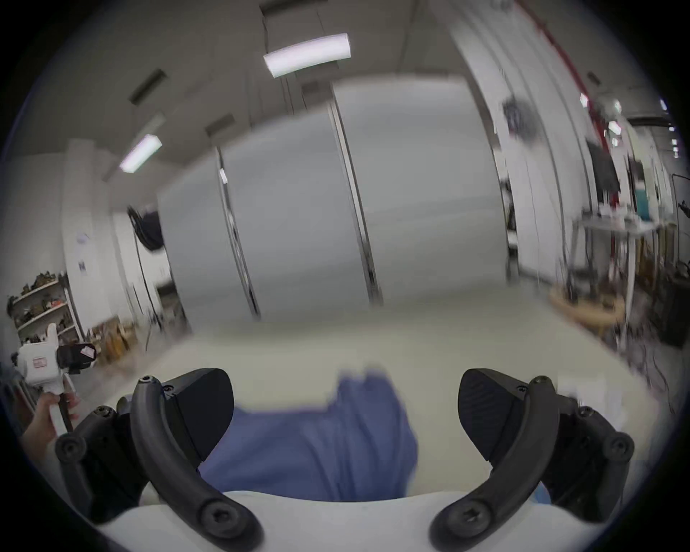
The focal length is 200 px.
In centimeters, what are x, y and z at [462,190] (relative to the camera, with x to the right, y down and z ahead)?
(88.6, -64.8, 129.2)

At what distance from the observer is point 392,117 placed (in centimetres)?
119.2

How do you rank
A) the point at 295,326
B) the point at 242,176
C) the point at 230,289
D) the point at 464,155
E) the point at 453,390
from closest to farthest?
1. the point at 453,390
2. the point at 295,326
3. the point at 464,155
4. the point at 242,176
5. the point at 230,289

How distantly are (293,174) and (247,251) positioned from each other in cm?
71.4

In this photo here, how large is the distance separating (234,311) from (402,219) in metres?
1.623

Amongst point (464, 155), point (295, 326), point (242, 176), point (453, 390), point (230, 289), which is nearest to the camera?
point (453, 390)

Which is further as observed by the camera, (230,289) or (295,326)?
(230,289)

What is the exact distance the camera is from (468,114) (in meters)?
1.114

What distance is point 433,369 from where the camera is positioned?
0.525 m

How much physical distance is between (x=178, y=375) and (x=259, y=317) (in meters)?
1.006

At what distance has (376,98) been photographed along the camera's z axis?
3.781 ft

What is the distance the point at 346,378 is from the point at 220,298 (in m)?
1.592

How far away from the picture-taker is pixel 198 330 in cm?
180.6

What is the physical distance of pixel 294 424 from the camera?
0.431 metres

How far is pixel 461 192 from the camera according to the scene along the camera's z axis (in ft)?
4.253

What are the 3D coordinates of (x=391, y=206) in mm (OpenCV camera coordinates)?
(332, -497, 1366)

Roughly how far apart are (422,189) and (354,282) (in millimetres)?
854

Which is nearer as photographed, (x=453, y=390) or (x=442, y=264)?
(x=453, y=390)

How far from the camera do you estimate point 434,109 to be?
3.732ft

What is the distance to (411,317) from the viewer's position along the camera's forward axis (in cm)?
85.2

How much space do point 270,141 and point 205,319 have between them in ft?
5.838

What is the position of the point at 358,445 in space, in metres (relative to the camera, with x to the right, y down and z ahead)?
(0.029, 0.374, 0.351)
